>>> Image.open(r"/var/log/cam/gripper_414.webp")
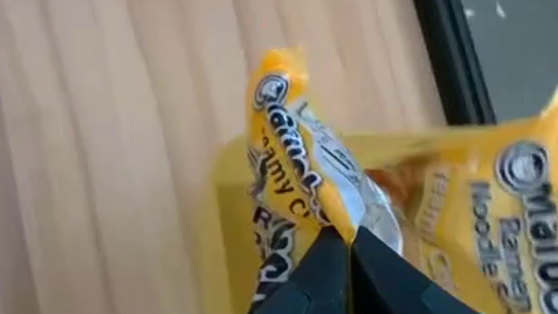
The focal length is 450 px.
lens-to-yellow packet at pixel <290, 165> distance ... 12cm
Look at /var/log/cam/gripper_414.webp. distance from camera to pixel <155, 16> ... 24cm
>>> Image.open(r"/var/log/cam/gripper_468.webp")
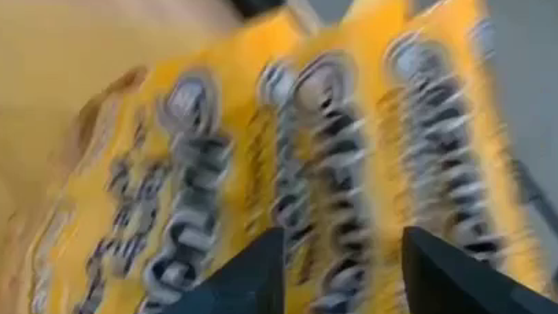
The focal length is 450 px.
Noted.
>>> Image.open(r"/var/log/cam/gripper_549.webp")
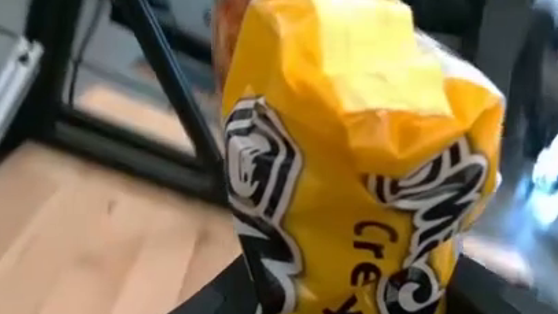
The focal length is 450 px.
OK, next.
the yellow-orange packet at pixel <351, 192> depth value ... 6cm
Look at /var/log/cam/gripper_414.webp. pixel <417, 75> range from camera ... 30cm
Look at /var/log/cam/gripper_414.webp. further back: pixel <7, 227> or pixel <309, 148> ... pixel <7, 227>
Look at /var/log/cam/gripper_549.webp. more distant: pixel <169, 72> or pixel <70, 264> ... pixel <169, 72>
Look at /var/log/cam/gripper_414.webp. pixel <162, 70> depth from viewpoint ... 23cm
